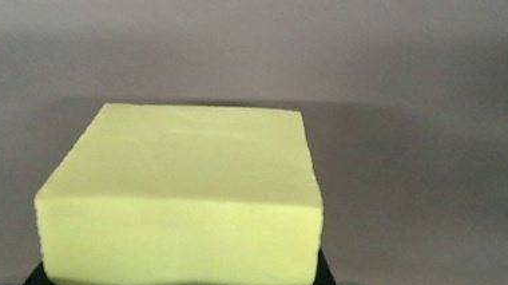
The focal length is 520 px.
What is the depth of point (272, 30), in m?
0.211
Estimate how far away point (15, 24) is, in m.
0.215
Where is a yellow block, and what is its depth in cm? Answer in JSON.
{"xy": [182, 212], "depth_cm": 11.3}
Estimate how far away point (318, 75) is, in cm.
21.4
